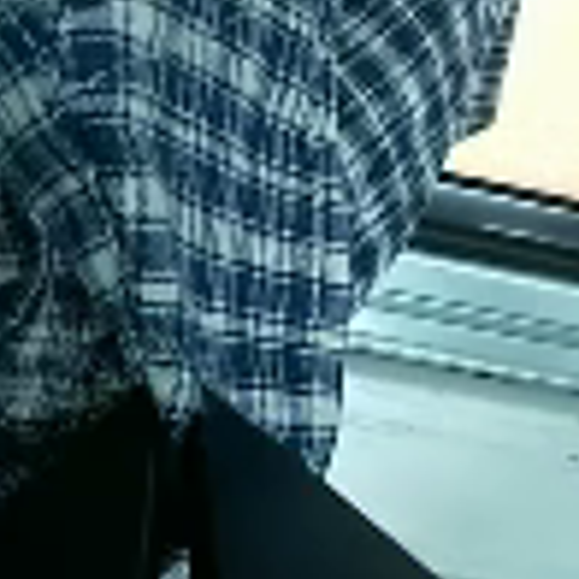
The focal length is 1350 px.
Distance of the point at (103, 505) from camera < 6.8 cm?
Nope.
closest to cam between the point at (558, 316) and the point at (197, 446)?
The point at (197, 446).
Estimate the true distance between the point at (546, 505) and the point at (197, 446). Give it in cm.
36.5 cm.
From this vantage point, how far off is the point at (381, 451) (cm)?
47.3 cm.
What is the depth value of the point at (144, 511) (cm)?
12.6 cm.
